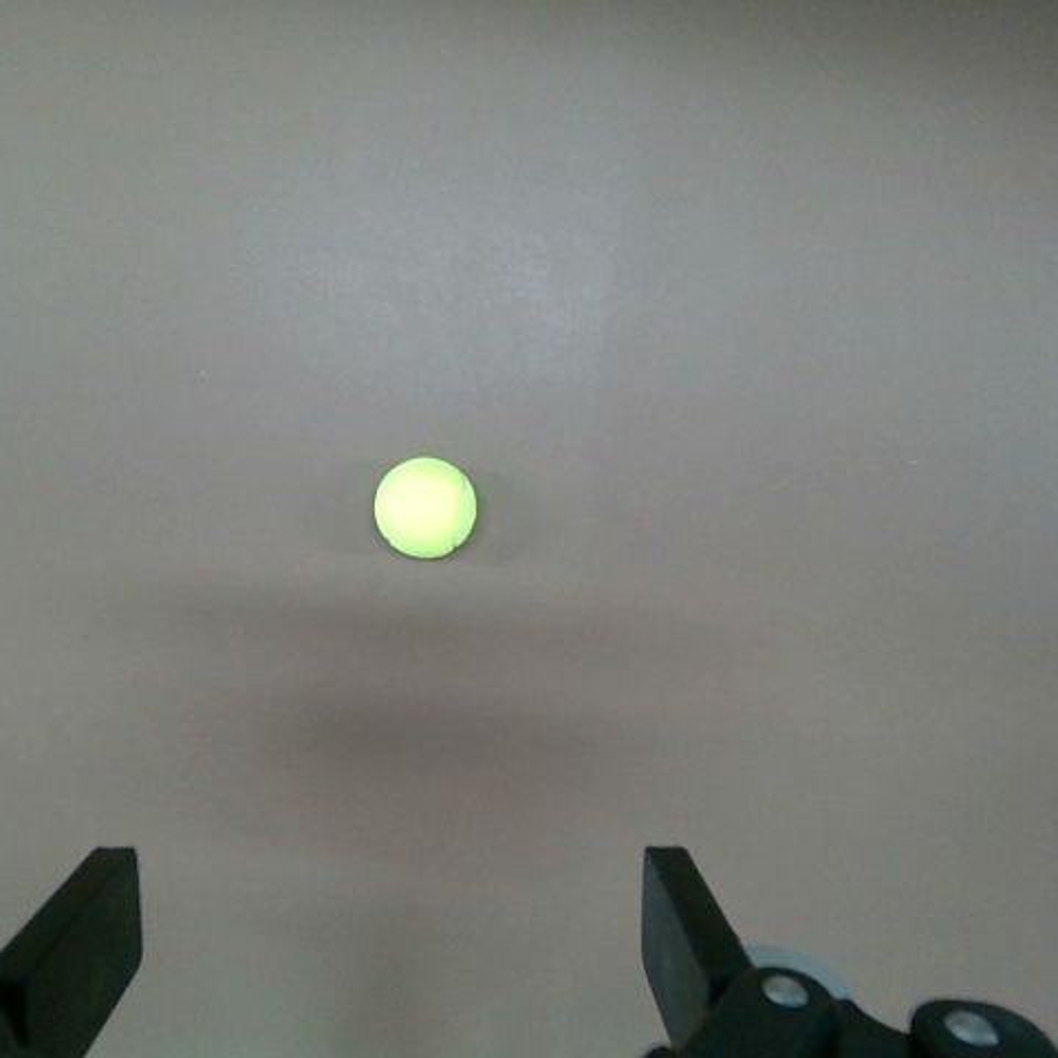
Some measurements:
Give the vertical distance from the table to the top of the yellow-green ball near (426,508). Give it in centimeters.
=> 4.9 cm
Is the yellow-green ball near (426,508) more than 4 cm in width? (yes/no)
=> yes
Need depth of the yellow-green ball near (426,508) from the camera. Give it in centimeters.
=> 54.1 cm
